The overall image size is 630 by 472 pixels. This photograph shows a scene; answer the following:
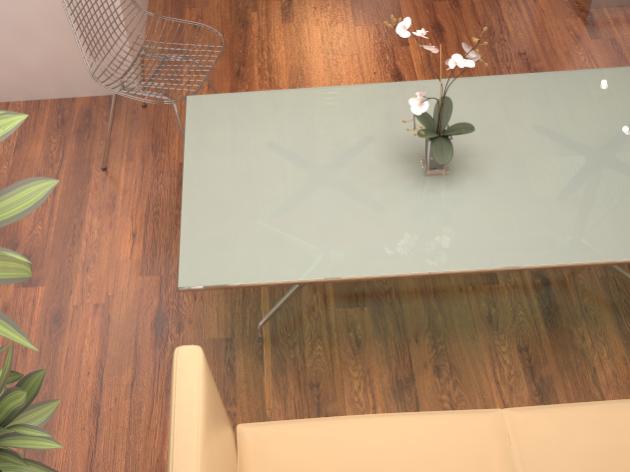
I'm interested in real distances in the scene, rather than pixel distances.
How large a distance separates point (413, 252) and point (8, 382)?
50.8 inches

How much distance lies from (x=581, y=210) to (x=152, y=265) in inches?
63.9

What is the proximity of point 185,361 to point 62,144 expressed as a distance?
2.11m

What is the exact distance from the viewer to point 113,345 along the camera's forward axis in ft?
10.5

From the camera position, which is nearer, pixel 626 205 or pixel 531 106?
pixel 626 205

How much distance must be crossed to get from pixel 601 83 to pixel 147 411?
2.01 meters

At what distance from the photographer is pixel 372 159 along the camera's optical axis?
119 inches

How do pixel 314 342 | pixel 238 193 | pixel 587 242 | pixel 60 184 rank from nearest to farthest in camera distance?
pixel 587 242
pixel 238 193
pixel 314 342
pixel 60 184

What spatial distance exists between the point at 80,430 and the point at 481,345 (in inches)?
56.6

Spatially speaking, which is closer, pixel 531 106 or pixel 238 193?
pixel 238 193

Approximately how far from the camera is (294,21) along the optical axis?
15.0 ft

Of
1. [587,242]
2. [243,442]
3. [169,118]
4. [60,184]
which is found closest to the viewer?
[243,442]

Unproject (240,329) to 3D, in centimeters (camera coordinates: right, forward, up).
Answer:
(-28, 323, -35)

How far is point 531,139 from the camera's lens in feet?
10.1

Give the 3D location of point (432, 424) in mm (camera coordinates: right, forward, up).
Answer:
(329, 2469, -530)

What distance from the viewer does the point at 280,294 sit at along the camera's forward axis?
11.0 feet

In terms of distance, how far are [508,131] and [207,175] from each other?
1.05m

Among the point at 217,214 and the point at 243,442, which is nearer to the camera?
the point at 243,442

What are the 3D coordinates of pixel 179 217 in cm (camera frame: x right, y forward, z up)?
(-56, 364, 8)

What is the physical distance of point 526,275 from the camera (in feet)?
11.1

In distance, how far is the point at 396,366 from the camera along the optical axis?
3.11 metres

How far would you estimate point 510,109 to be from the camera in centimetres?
318

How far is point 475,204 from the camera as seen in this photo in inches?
113
